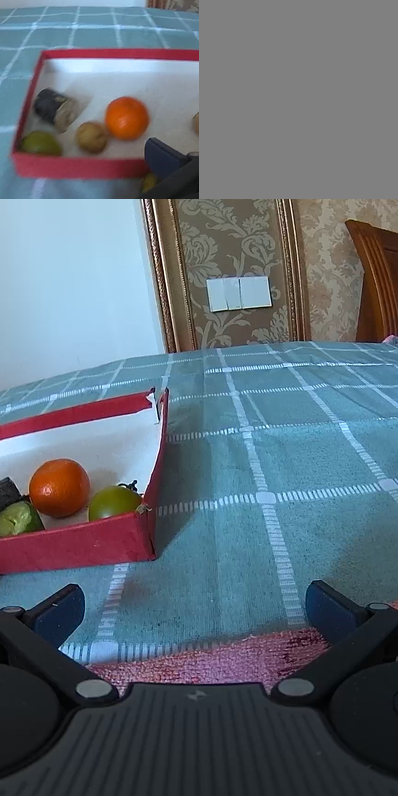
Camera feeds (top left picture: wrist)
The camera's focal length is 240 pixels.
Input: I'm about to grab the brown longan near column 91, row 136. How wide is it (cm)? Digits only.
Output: 2.9
